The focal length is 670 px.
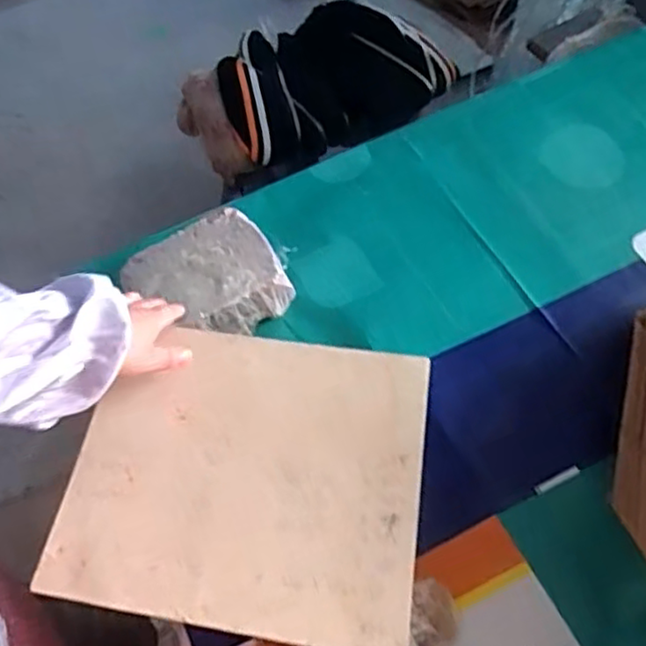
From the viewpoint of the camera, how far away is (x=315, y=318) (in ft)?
2.360

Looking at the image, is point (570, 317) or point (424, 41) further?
point (424, 41)

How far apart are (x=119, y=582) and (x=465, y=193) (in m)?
0.541

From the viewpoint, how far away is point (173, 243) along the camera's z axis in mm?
711

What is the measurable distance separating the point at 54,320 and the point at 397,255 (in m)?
0.420

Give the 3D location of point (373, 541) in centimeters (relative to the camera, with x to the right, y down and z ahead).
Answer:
(3.8, 16.7, 52.7)

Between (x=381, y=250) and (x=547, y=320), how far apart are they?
0.194m

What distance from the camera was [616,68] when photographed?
0.844 metres

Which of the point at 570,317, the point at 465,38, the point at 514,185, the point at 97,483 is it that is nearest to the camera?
the point at 97,483

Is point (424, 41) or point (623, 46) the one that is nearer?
point (623, 46)

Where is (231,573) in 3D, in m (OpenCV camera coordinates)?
(-0.069, 0.187, 0.511)

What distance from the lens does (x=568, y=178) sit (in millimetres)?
789

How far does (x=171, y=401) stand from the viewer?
588 mm

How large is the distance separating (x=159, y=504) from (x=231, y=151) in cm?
71.2

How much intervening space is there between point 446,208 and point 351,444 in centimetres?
33.3

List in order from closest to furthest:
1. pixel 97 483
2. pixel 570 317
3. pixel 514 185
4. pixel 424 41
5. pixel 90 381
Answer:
pixel 90 381, pixel 97 483, pixel 570 317, pixel 514 185, pixel 424 41

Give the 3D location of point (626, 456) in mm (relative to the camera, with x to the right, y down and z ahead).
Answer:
(267, 117, 619)

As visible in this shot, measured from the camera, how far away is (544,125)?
80.9cm

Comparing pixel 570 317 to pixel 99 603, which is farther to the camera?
pixel 570 317

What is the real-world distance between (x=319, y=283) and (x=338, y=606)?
13.81 inches

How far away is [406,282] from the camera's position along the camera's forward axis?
74.6cm

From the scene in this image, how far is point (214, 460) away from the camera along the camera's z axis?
56.2cm

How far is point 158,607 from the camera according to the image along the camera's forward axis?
502 millimetres
